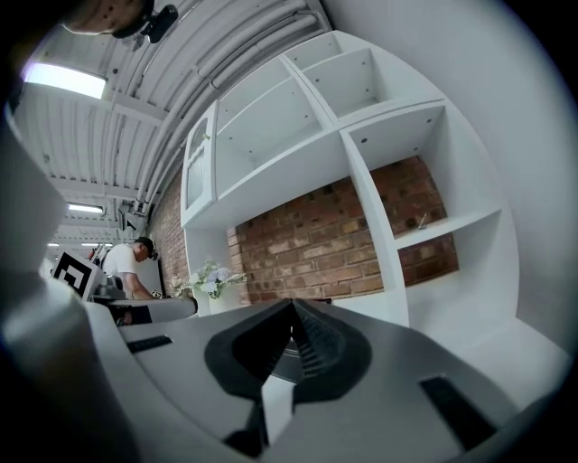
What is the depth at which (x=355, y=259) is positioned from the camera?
1.586 feet

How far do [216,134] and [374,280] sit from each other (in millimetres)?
868

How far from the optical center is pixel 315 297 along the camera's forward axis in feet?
1.806

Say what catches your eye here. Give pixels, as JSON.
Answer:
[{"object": "ceiling strip", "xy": [59, 80]}]

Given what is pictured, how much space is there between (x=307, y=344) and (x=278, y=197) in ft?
1.562

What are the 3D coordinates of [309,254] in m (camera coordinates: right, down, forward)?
(0.077, 0.093, 0.574)

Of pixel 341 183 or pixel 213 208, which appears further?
pixel 341 183

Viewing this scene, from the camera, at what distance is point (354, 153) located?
226mm

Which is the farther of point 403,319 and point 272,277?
point 272,277

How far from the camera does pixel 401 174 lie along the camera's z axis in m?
0.406

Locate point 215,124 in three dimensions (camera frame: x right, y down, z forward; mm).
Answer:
(-342, -490, 473)

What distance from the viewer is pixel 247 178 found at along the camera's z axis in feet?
1.138

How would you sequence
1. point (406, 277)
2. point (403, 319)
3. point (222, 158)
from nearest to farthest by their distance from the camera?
point (403, 319) → point (406, 277) → point (222, 158)

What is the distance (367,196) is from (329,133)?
156 millimetres

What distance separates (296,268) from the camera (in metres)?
0.600

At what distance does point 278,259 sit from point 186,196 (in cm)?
52.3

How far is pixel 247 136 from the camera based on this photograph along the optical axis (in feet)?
1.665

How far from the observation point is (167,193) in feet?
5.592
